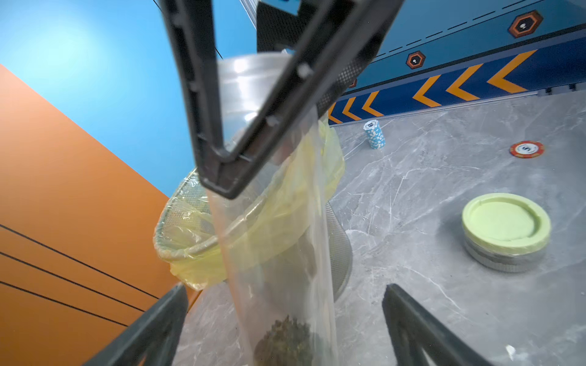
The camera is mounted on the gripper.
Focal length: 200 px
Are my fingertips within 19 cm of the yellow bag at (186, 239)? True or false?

false

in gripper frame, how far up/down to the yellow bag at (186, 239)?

down: 13.9 cm

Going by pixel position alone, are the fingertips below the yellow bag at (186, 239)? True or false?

true

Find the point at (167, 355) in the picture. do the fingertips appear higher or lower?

higher

